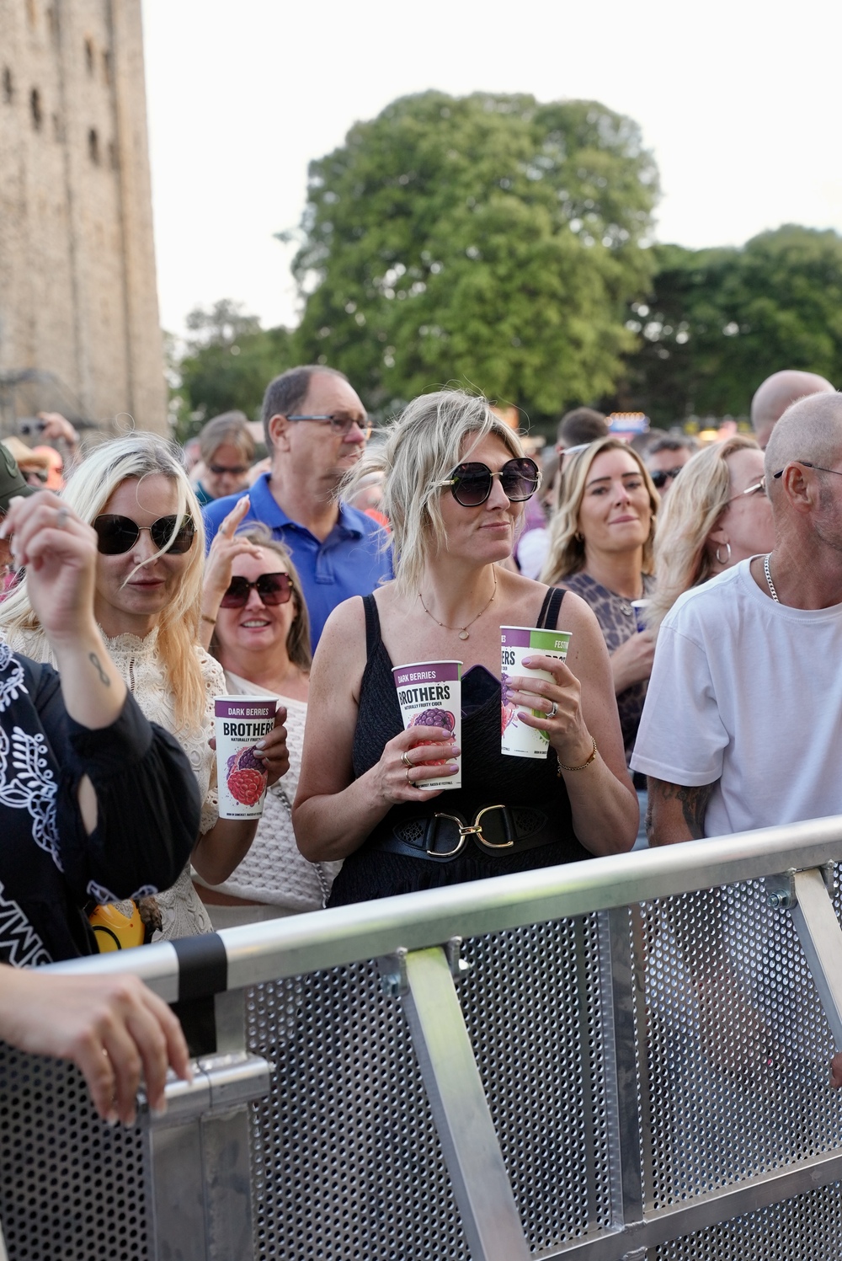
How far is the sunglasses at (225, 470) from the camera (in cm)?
591.0
